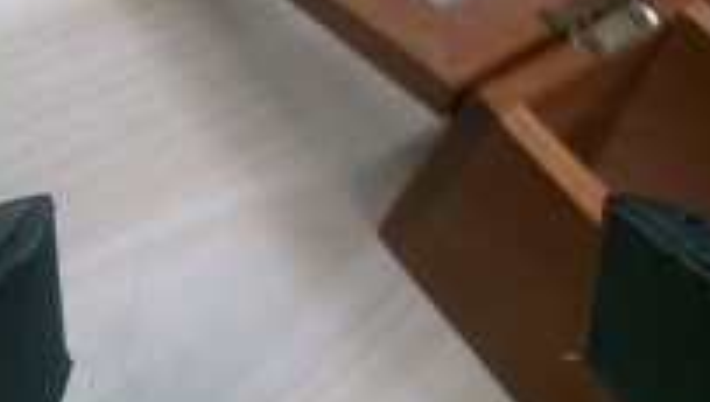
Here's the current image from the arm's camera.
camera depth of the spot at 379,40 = 0.150m
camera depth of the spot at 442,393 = 0.163m
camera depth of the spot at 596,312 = 0.097m
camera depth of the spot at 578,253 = 0.139m
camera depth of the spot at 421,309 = 0.172m
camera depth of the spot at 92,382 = 0.140m
